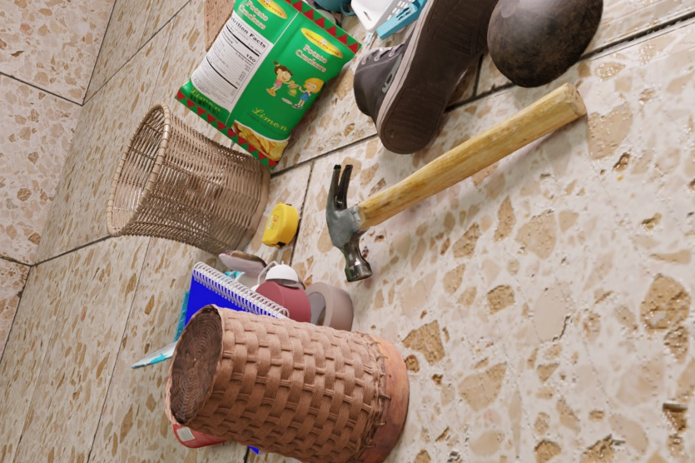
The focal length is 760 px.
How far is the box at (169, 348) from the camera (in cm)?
118.8
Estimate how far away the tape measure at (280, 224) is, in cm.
110.2
